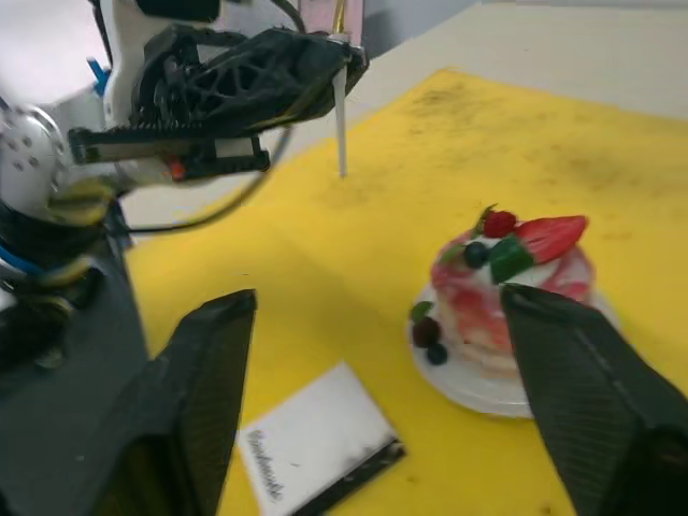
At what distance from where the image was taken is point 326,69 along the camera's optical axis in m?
0.12

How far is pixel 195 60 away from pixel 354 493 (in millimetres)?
224

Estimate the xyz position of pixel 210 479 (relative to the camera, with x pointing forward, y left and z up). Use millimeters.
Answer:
(70, 22, -38)

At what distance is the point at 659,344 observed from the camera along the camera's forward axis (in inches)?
9.36

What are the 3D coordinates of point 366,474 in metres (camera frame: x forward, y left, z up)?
(0.228, -0.012, -0.120)

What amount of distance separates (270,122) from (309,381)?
19.5 cm

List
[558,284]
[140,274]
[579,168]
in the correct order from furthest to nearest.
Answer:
[140,274]
[579,168]
[558,284]

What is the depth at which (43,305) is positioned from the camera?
0.32 m

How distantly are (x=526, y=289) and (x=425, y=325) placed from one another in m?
0.17

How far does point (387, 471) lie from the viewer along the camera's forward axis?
9.04 inches

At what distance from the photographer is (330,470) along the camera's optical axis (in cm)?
23.3

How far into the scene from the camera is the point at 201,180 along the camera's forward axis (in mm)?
175

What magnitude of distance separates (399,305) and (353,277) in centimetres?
5.3

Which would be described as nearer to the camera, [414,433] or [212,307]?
[212,307]

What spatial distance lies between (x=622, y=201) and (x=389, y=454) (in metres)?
0.26

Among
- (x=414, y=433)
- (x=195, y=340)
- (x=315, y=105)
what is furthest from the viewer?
(x=414, y=433)

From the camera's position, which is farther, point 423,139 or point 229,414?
point 423,139

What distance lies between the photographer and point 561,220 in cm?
21.2

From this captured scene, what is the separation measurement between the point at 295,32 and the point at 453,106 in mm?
436

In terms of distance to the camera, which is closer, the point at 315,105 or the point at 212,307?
the point at 212,307

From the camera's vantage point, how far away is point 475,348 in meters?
0.23

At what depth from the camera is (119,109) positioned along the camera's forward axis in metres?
0.18

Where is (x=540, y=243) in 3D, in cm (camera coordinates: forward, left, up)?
(20.7, -9.7, 0.6)
